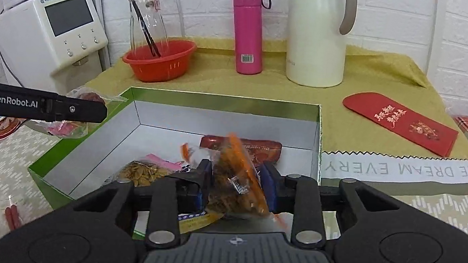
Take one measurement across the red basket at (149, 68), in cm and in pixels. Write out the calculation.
Real size ≈ 14.2 cm
Edge pixels: (131, 68), (191, 55)
Size in the image = sqrt((191 - 131)^2 + (68 - 55)^2) = 61 px
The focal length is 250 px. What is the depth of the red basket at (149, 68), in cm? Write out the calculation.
Distance = focal length * real size / size in the image = 250 * 14.2 / 61 = 58.2 cm
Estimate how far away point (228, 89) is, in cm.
50.5
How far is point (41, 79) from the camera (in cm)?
58.9
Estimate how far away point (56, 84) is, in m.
0.593
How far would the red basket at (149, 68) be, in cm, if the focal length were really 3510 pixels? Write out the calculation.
Distance = focal length * real size / size in the image = 3510 * 14.2 / 61 = 817.1 cm
